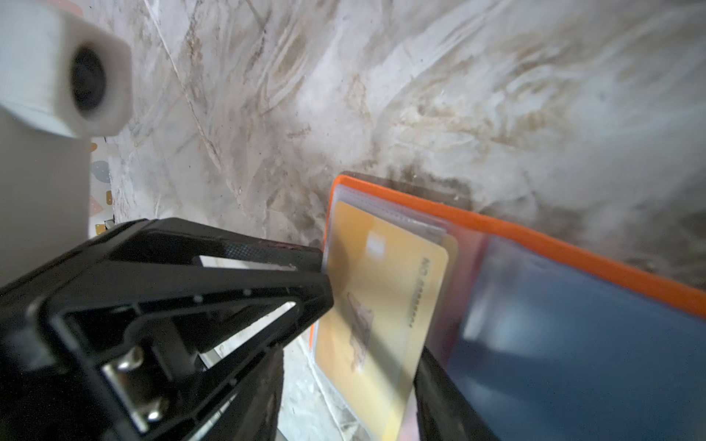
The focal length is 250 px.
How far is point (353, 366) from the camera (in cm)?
10.8
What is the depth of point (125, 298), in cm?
7.0
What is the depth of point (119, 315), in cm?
7.2
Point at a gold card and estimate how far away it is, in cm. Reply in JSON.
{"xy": [381, 298], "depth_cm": 9.4}
